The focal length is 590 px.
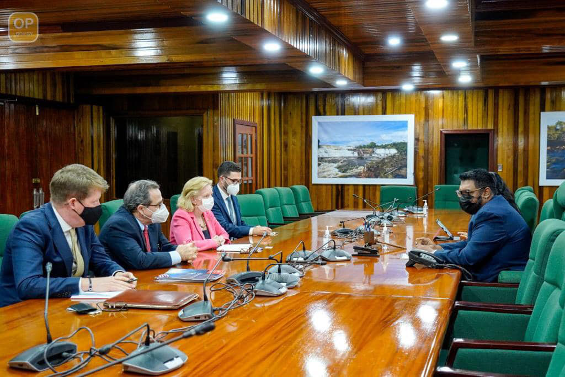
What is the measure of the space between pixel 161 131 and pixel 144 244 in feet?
19.0

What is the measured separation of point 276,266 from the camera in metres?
3.26

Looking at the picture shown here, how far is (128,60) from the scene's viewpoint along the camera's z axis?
598cm

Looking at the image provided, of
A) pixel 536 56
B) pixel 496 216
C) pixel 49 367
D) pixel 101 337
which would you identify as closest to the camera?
pixel 49 367

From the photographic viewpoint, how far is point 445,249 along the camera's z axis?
4.05 metres

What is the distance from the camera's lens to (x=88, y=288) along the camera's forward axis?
2.59 metres

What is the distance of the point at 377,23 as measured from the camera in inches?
225

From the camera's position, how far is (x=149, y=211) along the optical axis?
344 centimetres

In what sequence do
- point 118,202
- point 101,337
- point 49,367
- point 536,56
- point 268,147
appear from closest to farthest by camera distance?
point 49,367 → point 101,337 → point 118,202 → point 536,56 → point 268,147

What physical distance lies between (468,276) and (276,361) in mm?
2065

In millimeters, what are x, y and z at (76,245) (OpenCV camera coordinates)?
(-1018, 282, 2918)

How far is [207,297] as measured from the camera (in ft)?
7.53

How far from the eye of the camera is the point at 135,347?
6.03 ft

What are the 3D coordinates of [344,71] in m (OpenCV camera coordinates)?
(0.69, -1.32, 6.65)

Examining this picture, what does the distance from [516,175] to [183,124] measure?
5533mm

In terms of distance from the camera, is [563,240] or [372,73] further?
[372,73]

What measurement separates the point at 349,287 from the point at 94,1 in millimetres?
3295

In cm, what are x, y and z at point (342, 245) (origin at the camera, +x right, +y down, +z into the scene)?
(43, 41, 420)

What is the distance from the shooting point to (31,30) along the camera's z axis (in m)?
5.79

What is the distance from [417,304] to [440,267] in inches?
39.3

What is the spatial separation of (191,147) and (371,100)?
3401 millimetres

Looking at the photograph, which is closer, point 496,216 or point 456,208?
point 496,216

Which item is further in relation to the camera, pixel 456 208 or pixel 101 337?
pixel 456 208
